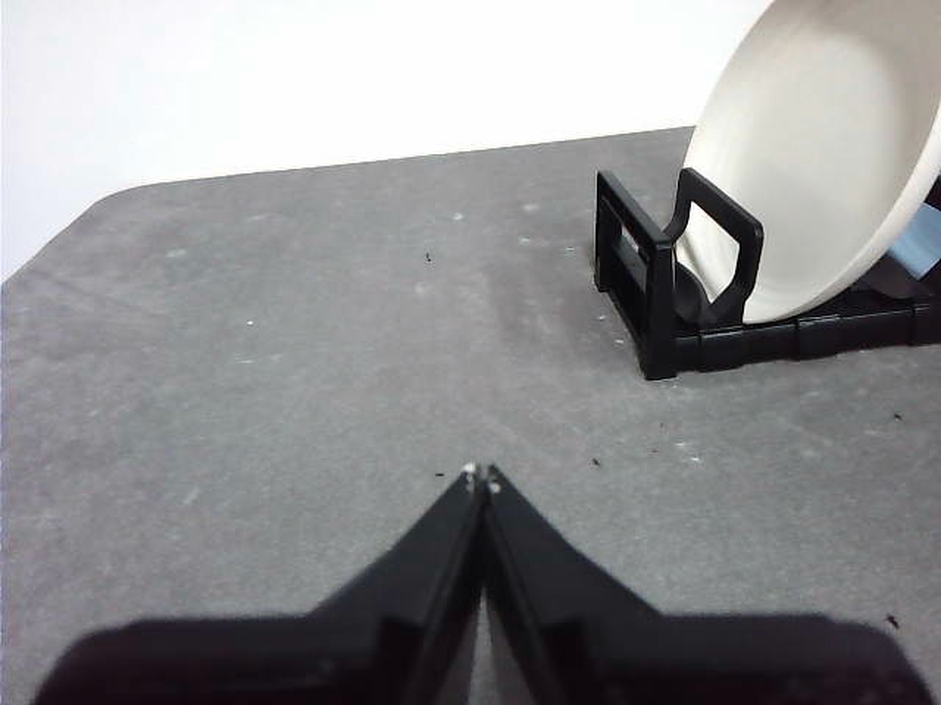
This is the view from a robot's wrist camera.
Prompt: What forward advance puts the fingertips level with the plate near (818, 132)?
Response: 27.3 cm ahead.

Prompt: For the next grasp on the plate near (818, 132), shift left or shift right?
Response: From what I can see, right.

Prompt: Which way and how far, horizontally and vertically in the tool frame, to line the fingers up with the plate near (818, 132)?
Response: It's 18.4 cm to the right and 5.7 cm up.

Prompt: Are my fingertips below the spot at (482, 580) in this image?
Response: No.

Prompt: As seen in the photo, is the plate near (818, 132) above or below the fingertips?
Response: The plate near (818, 132) appears above the fingertips in the photo.

